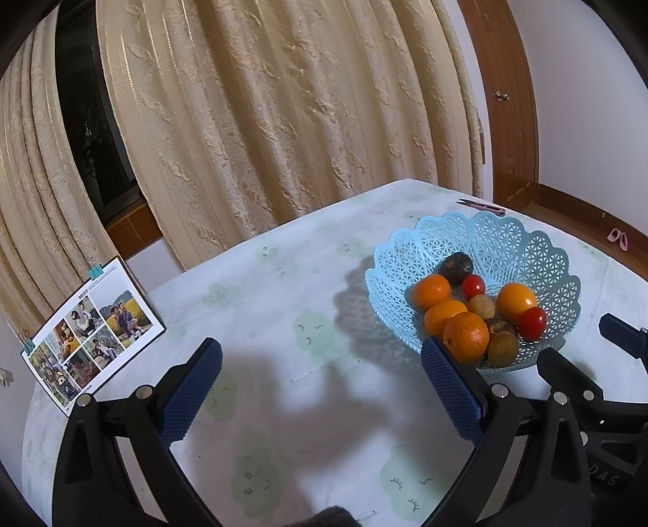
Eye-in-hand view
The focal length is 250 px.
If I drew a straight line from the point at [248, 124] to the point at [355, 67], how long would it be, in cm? Approximately 38.7 centimetres.
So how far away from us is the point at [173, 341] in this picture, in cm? Approximately 30.8 centimetres.
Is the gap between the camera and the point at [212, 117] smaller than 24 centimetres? No.
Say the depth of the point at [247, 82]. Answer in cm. Approximately 43.5 centimetres.
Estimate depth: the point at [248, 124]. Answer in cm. Approximately 55.4 centimetres.
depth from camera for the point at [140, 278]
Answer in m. Approximately 0.633 metres.
